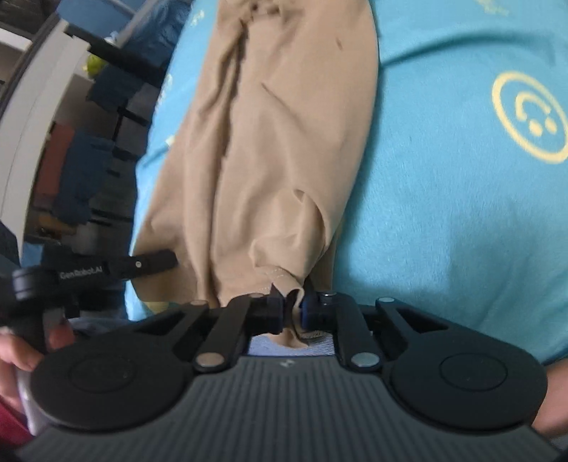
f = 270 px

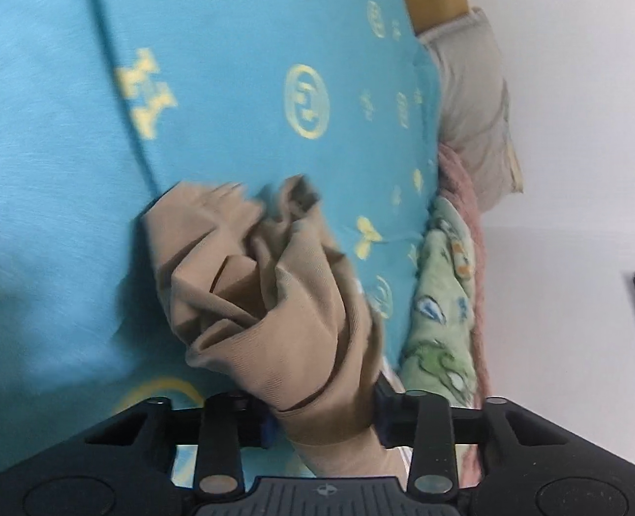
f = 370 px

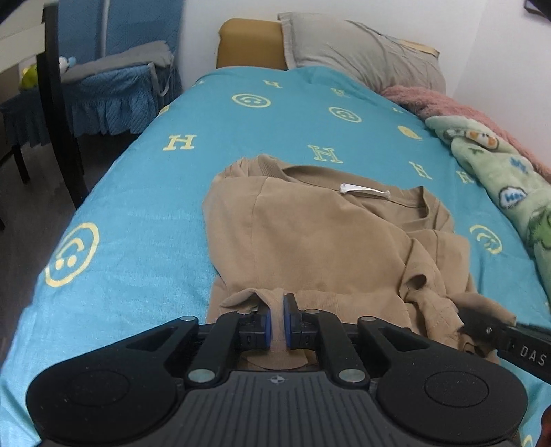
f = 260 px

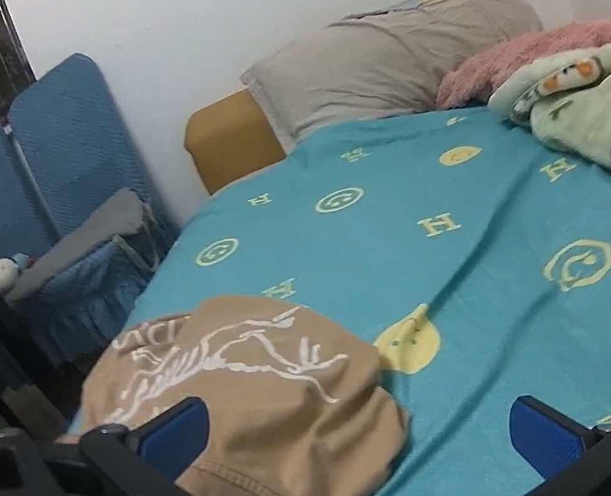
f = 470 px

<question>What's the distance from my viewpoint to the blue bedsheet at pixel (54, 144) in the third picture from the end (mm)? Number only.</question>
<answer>122</answer>
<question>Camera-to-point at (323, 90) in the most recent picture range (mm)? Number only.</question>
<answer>984</answer>
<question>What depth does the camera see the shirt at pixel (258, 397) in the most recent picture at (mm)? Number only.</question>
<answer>291</answer>
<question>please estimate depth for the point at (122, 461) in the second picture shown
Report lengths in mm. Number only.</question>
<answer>58</answer>
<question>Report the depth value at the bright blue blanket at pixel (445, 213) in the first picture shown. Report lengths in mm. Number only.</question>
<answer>143</answer>
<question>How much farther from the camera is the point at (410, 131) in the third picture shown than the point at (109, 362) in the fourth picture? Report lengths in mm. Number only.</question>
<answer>117</answer>
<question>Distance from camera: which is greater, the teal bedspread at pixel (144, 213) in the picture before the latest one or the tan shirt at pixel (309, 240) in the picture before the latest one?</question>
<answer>teal bedspread</answer>
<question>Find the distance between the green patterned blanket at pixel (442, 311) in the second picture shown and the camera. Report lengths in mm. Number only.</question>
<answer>736</answer>
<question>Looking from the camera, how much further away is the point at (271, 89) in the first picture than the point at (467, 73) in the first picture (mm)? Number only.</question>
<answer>69</answer>
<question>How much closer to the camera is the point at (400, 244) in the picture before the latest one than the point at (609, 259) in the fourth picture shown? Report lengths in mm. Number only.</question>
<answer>179</answer>
